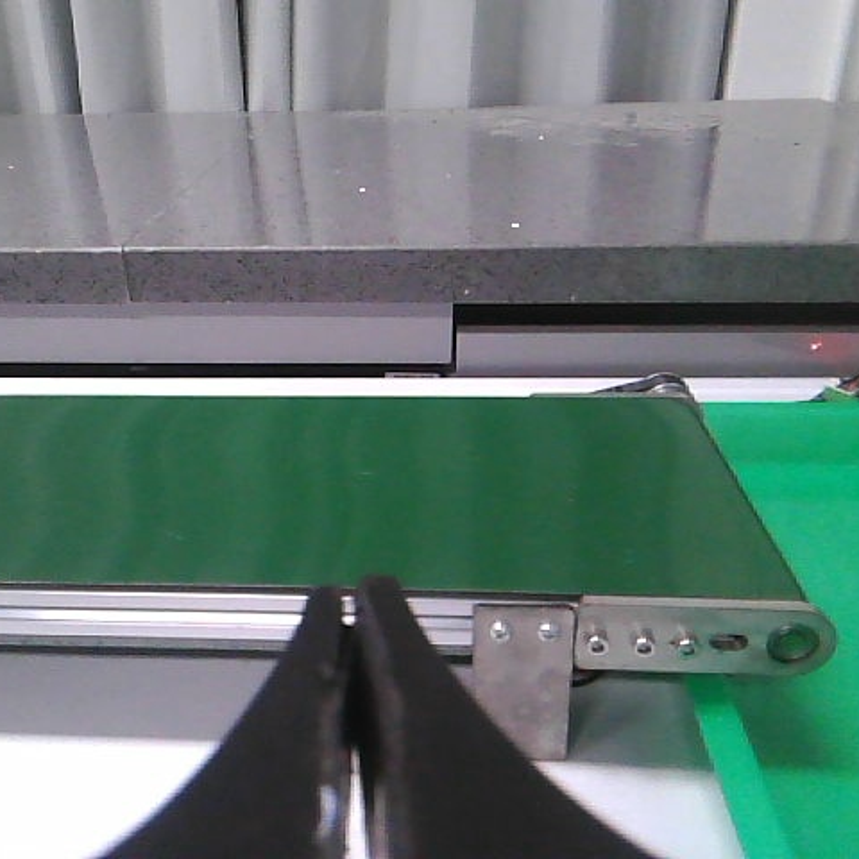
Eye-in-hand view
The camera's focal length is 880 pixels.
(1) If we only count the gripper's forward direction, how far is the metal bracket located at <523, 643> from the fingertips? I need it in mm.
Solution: Roughly 154 millimeters
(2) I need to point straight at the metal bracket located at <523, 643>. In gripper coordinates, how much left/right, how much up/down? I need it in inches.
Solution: Right: 2.2 inches, down: 4.2 inches
